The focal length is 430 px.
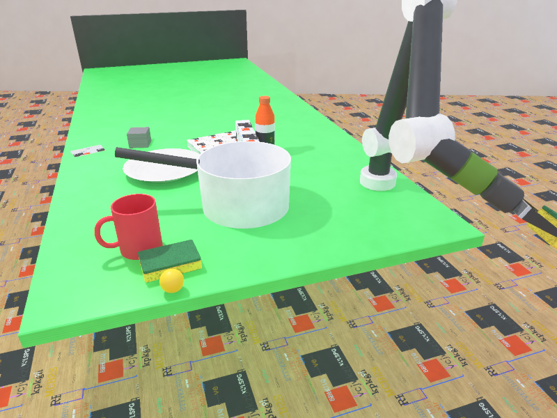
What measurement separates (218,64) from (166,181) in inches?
55.05

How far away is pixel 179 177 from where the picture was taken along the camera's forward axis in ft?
3.462

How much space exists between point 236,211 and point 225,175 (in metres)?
0.181

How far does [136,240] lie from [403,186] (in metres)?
0.636

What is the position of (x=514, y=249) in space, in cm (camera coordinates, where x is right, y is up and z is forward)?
(111.3, -19.2, 204.7)

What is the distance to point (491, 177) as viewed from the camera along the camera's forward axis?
2.080 feet

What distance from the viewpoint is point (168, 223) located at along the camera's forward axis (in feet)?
3.011

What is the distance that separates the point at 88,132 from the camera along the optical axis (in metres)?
1.395

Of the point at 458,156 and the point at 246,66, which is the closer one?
the point at 458,156

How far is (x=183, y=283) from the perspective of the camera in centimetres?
72.2

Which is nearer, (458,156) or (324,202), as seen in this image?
(458,156)

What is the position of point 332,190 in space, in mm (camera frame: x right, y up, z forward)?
(130, 44, 1045)

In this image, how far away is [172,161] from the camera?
2.987 ft

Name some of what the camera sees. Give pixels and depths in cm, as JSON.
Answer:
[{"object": "mug", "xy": [133, 226], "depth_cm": 77.0}, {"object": "pot", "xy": [234, 194], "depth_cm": 85.7}, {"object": "bottle", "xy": [265, 121], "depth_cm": 115.2}, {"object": "block", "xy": [138, 137], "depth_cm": 126.5}]

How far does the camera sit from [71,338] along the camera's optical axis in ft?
5.165

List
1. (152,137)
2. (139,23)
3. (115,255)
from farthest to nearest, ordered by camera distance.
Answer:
(139,23)
(152,137)
(115,255)

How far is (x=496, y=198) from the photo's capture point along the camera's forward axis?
625mm

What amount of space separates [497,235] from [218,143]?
5.178 feet
